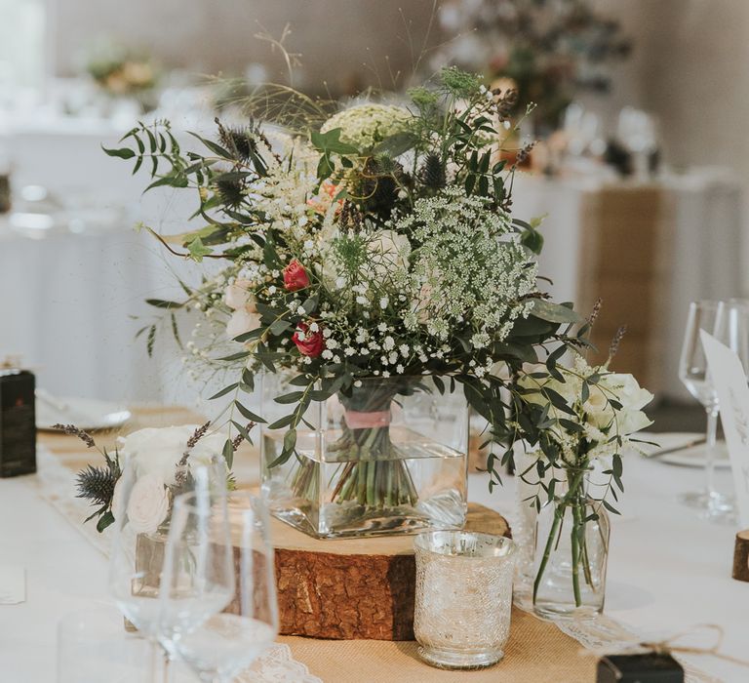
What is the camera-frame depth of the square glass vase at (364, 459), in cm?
147.8
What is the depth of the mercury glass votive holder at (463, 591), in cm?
136.4
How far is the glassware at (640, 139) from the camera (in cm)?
580.5
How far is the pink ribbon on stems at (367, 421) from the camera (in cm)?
146.0
